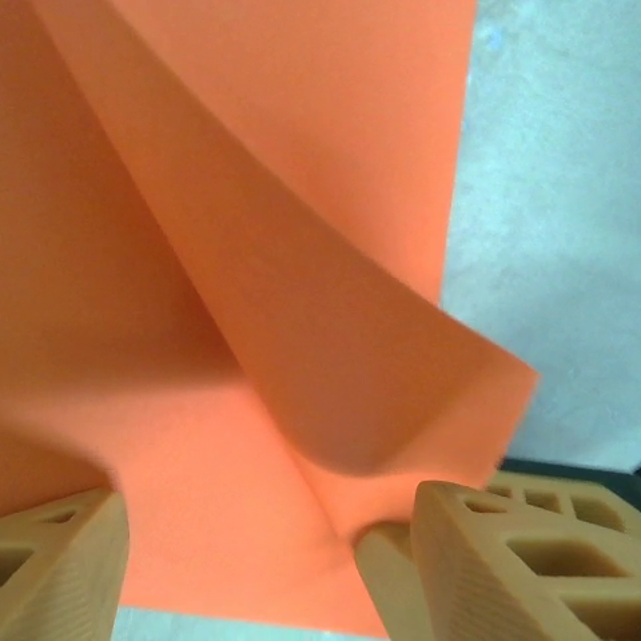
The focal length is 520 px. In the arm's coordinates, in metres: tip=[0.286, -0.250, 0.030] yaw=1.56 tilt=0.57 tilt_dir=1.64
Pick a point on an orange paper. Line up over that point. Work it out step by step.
Orange paper: at (154, 221)
Where the gripper would land: (226, 462)
Error right in the picture: about -0.012 m
Error up in the picture: about 0.051 m
Picture right, in the arm's axes = (cos(yaw), sin(yaw)) = (cos(1.56), sin(1.56)) = (0.011, 1.000)
Picture up, in the arm's axes = (-sin(yaw), cos(yaw)) = (-1.000, 0.011)
Move = error right * picture right + error up * picture up = -0.012 * (0.011, 1.000) + 0.051 * (-1.000, 0.011) = (-0.051, -0.011) m
New position = tip + move = (0.286, -0.250) + (-0.051, -0.011) = (0.235, -0.261) m
Length of the move = sqrt((-0.051)^2 + (-0.011)^2) = 0.052 m
Lined up to begin with (within 0.02 m)? 0.052 >= 0.02, so no
